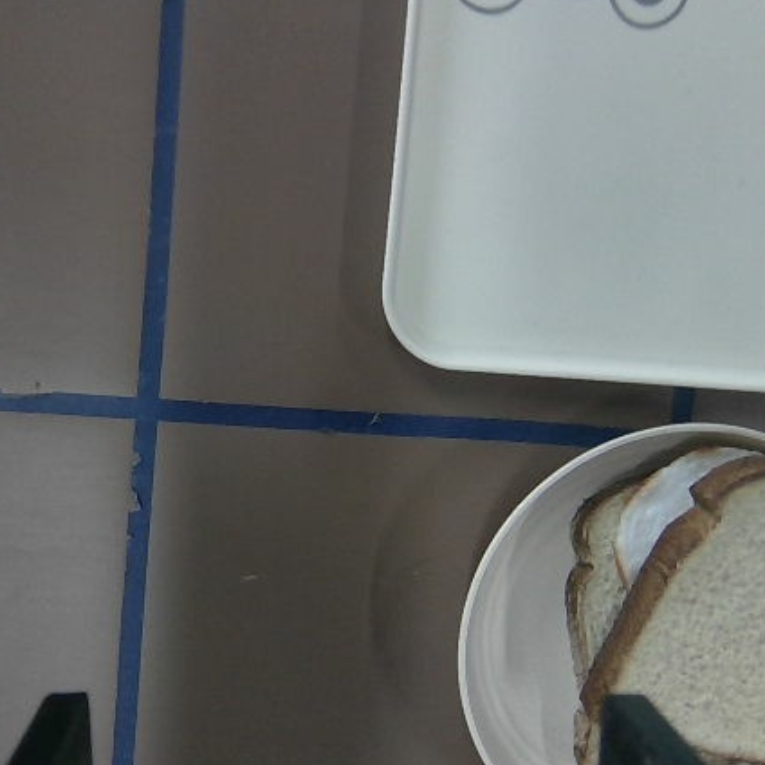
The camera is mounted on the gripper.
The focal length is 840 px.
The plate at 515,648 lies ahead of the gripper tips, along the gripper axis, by 21.5 cm.
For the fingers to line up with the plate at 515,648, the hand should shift 9.6 cm right.
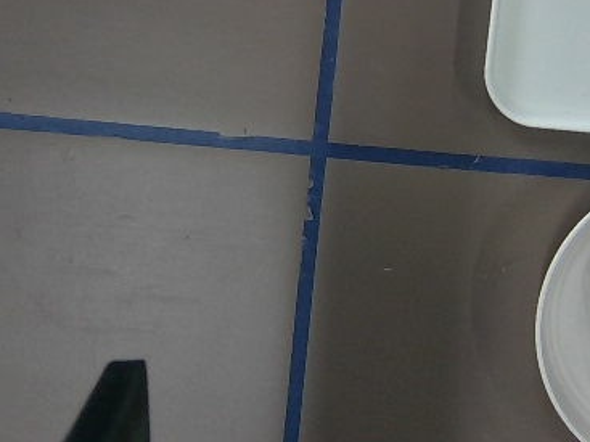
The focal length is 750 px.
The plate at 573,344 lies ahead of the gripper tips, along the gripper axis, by 30.7 cm.
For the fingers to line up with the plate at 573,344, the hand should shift 15.3 cm right.
